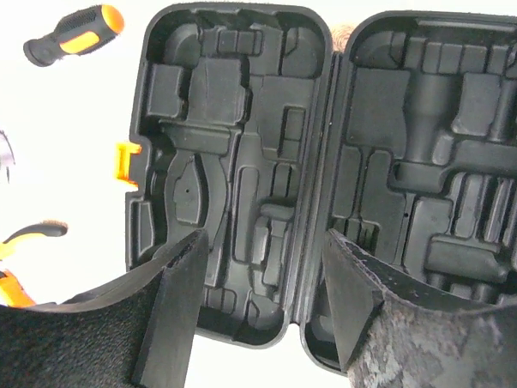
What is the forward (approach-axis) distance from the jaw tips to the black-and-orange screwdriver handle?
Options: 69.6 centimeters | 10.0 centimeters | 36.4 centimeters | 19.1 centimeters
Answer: 19.1 centimeters
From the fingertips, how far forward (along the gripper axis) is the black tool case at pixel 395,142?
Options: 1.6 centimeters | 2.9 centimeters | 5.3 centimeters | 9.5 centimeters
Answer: 9.5 centimeters
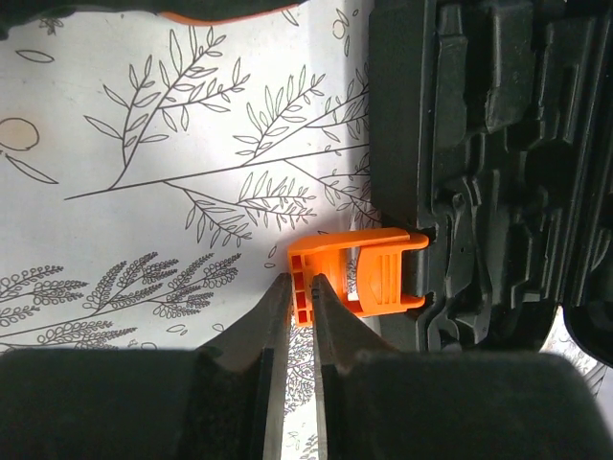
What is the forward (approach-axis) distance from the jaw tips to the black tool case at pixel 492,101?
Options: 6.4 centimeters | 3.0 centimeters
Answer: 3.0 centimeters
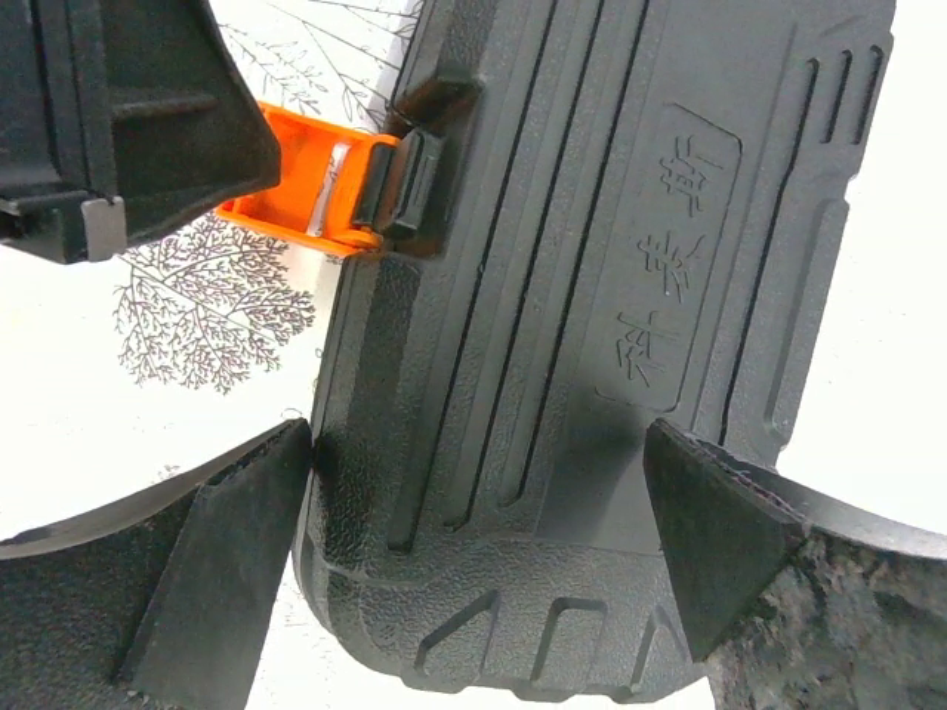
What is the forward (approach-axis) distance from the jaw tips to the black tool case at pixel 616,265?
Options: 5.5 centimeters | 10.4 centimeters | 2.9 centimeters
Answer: 2.9 centimeters
